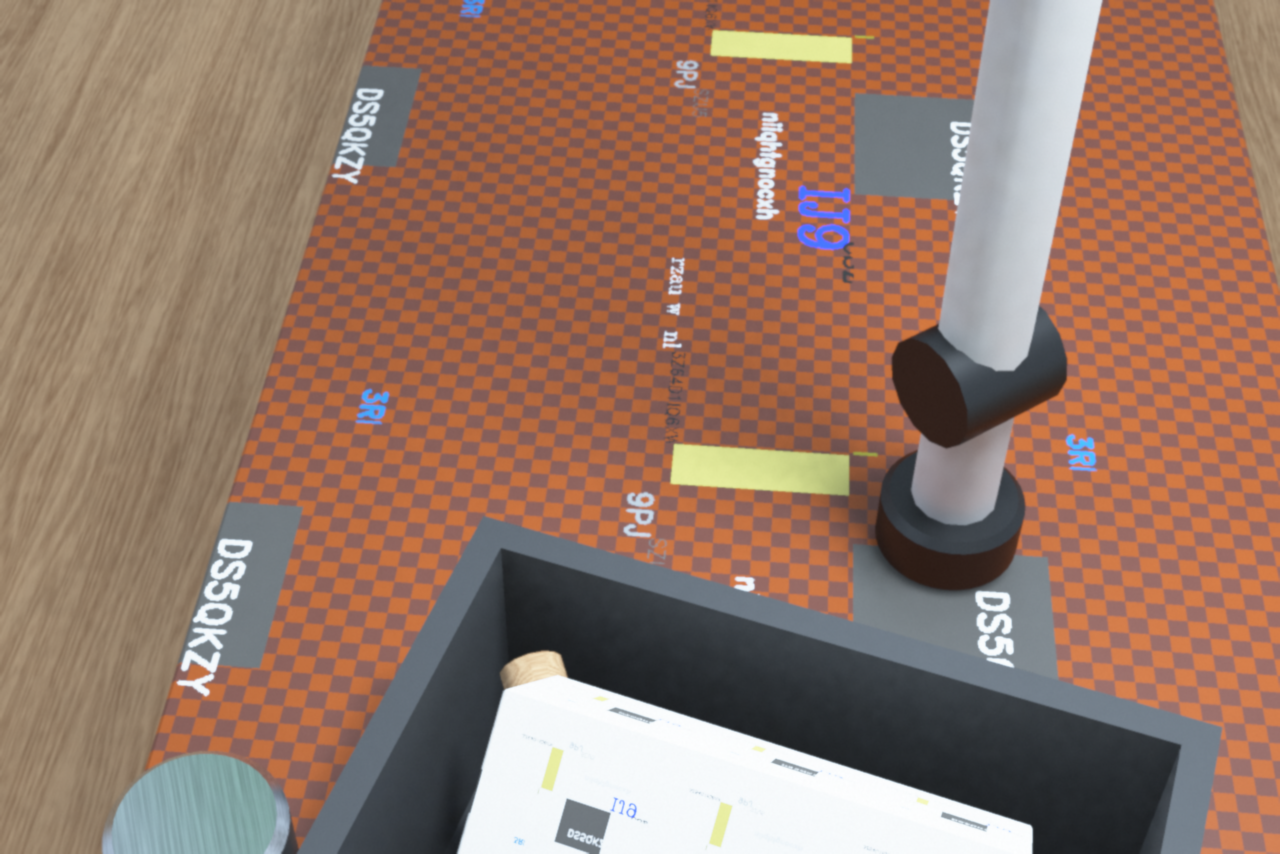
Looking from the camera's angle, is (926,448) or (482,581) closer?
(482,581)

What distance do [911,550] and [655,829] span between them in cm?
28.7

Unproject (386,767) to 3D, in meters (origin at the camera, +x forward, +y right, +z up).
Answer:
(0.689, -0.093, -0.125)

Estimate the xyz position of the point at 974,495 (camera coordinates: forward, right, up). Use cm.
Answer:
(86.5, 15.4, -3.2)

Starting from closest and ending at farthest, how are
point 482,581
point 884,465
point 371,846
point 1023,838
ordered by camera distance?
point 1023,838, point 371,846, point 482,581, point 884,465

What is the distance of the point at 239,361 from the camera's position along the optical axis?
2.109 meters

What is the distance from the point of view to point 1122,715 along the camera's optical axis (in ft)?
2.310

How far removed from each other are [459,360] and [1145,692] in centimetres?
39.1

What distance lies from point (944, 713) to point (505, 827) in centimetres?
18.8

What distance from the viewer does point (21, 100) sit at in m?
2.436

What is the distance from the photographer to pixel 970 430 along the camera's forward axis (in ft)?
2.654

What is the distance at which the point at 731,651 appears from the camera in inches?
29.61

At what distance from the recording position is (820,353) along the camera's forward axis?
100.8 centimetres

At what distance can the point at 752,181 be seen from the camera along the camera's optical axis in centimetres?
110.7

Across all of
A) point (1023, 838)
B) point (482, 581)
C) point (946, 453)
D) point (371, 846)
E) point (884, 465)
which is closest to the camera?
point (1023, 838)

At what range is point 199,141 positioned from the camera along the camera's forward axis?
7.813ft

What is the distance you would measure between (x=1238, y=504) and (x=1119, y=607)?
0.097 metres

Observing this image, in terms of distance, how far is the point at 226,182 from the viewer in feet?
7.630

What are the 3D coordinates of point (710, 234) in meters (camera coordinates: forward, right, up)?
(1.074, 0.040, 0.110)

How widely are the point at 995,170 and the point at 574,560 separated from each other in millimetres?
227

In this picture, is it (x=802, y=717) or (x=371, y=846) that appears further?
(x=802, y=717)

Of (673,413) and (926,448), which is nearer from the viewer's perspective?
(926,448)

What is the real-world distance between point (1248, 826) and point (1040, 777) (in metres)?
0.131
